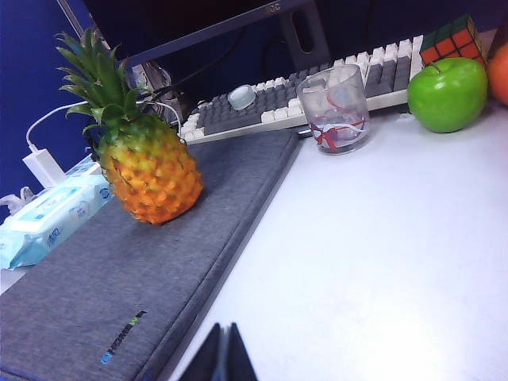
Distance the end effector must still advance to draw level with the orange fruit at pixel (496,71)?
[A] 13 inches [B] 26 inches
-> A
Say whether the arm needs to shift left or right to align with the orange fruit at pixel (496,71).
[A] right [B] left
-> A
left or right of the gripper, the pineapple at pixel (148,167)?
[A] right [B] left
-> B
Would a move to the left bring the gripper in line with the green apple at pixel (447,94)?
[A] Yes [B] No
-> B
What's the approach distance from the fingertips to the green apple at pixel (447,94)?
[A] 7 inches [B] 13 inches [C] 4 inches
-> B
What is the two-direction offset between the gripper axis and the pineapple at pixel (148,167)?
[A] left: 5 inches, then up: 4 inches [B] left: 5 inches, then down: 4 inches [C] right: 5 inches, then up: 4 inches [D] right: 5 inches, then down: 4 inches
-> B
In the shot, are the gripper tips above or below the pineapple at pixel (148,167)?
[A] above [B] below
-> B
